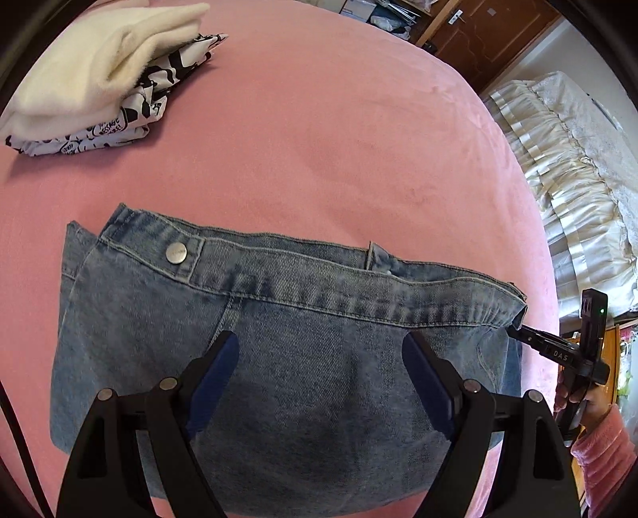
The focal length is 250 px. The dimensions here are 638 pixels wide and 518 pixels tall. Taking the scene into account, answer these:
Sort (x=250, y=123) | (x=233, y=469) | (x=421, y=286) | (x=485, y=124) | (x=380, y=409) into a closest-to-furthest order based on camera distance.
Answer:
(x=233, y=469) → (x=380, y=409) → (x=421, y=286) → (x=250, y=123) → (x=485, y=124)

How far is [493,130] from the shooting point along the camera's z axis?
0.563 meters

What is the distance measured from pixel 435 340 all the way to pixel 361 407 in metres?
0.081

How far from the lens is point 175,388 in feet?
0.228

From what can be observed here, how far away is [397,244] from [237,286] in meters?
0.173

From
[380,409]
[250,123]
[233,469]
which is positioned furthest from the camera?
[250,123]

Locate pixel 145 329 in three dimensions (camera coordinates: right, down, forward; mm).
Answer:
(-127, 44, 146)

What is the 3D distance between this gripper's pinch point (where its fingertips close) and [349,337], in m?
0.055

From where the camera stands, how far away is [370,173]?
282mm

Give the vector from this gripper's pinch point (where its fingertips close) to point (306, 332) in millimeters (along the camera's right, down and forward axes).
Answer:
(-8, 10, 42)

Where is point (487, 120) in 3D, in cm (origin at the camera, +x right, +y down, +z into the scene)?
(58.7, -51.5, 58.3)

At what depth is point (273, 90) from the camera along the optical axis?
0.289m

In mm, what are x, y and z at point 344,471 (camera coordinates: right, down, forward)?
(20, 151, 139)

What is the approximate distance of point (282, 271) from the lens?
0.180 m

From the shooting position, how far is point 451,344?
18.3 cm

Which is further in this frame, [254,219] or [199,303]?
[254,219]

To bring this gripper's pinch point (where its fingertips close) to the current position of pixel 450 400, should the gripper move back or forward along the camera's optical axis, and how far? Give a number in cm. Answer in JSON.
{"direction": "back", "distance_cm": 6.3}

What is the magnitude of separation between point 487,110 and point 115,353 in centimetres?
119.8

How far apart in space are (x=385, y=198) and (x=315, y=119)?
0.478ft

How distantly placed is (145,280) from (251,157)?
0.541 feet

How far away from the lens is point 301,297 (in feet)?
0.587

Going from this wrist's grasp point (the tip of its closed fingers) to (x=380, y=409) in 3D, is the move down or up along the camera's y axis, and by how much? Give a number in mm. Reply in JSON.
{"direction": "down", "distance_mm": 71}

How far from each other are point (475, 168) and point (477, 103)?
1.914ft

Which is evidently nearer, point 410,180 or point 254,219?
point 254,219

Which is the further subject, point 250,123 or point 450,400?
point 250,123

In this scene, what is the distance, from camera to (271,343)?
0.538 ft

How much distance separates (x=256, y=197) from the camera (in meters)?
0.225
